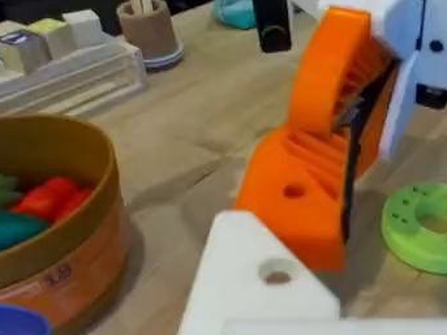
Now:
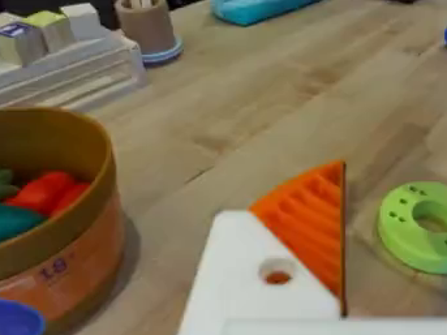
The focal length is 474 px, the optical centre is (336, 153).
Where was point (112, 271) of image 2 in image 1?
[117, 276]
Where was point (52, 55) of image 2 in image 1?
[55, 62]
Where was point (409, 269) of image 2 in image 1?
[412, 269]
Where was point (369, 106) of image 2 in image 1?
hidden
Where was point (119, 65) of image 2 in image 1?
[121, 71]
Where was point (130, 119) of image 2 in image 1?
[134, 124]
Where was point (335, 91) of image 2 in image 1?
hidden
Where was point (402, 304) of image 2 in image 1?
[405, 304]
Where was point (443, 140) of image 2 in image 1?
[445, 139]
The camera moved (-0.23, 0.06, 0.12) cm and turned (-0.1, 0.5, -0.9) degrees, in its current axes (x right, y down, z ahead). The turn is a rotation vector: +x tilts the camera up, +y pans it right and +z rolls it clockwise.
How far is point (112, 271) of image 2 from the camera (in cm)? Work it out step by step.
Match in image 1: (117, 276)
Lens distortion: small
Without the rotation = (117, 276) rotated by (0.1, -0.5, 0.9) degrees = (110, 272)
Shift in x = 110 − 112 = -2 px, too small to triangulate
Depth ≈ 31.7 cm
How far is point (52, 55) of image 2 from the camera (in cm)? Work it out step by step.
Match in image 1: (55, 62)
Lens distortion: small
Without the rotation = (55, 62) rotated by (0.1, -0.5, 0.9) degrees = (51, 56)
Shift in x = 51 − 52 = -1 px, too small to triangulate
Depth ≈ 48.0 cm
